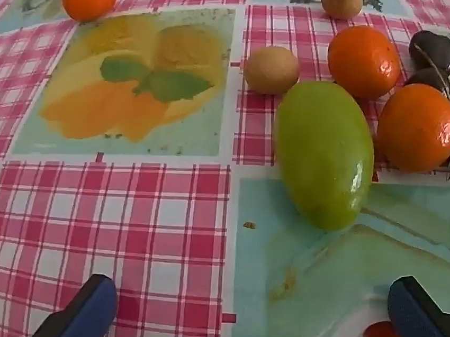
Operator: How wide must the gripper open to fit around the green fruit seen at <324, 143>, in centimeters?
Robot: Roughly 3.3 centimeters
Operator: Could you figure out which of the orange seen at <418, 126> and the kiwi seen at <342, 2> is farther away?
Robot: The kiwi
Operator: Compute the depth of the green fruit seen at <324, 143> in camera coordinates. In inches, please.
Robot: Roughly 4.0 inches
